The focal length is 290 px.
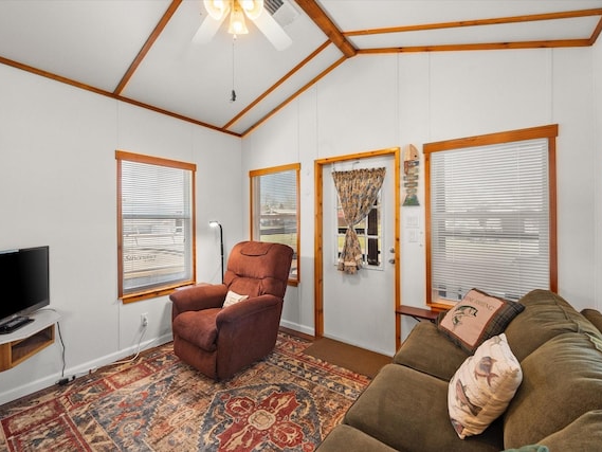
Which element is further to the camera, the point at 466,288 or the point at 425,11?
the point at 466,288

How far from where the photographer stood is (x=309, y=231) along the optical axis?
11.7 ft

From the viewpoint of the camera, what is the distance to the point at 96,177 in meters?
2.74

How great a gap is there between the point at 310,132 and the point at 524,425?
3167 mm

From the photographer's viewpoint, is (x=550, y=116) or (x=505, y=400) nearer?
(x=505, y=400)

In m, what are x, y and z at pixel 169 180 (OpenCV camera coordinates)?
(-1.57, -0.54, 3.41)

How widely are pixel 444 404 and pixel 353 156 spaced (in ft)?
7.93

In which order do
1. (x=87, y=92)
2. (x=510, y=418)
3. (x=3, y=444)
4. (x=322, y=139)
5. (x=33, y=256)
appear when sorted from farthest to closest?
(x=322, y=139) > (x=87, y=92) > (x=33, y=256) > (x=3, y=444) > (x=510, y=418)

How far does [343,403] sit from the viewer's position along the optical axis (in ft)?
7.32

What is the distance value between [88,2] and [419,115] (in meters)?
2.79

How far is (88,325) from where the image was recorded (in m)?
2.68

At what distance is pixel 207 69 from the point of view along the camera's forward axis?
2.84 m

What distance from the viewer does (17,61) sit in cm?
223

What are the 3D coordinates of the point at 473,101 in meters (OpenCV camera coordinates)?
(1.50, -1.09, 2.59)

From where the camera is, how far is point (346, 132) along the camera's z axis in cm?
328

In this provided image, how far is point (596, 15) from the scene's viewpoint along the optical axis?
1911 millimetres

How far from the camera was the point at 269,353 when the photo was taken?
9.75 feet

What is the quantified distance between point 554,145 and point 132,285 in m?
4.06

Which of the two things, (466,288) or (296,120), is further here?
(296,120)

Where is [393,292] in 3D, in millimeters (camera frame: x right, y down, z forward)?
(954, 697, 3076)

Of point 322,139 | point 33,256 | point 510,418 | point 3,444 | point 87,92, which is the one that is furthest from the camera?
point 322,139

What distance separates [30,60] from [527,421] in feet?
12.4

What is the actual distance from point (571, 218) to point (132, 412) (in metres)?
3.57
